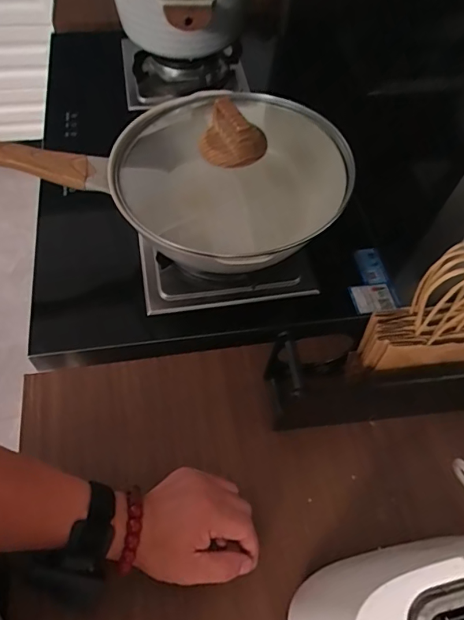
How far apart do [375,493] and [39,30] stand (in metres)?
1.45

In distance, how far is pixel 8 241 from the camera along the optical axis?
1659 mm

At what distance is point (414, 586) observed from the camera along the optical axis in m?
0.31

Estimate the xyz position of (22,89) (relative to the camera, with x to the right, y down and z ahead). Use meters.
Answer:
(-0.690, -0.725, 1.435)

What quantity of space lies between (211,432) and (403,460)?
0.21 meters

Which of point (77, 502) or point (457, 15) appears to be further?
point (457, 15)

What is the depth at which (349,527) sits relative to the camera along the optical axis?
0.49 metres

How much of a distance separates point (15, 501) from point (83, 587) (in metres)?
0.11

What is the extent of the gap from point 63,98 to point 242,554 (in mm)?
1020

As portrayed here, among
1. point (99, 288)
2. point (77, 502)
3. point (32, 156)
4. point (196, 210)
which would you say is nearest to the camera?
point (77, 502)

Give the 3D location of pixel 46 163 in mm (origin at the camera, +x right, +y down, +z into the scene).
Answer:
(-212, -167, 503)

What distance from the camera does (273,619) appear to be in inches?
17.63

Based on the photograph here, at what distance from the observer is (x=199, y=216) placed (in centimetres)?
59.5

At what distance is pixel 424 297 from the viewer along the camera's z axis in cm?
41.7

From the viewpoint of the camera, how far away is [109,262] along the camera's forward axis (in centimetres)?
77.7

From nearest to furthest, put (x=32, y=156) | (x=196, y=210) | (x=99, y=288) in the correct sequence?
(x=32, y=156) < (x=196, y=210) < (x=99, y=288)

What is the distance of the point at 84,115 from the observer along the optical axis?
3.618 feet

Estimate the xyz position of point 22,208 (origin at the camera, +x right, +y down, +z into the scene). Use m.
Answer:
(-0.730, -0.353, 1.540)

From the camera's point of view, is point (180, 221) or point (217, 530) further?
point (180, 221)

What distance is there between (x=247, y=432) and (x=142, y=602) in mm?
191

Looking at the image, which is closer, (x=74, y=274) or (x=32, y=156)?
(x=32, y=156)

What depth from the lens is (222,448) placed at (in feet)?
1.74

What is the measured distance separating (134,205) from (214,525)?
41.2 cm
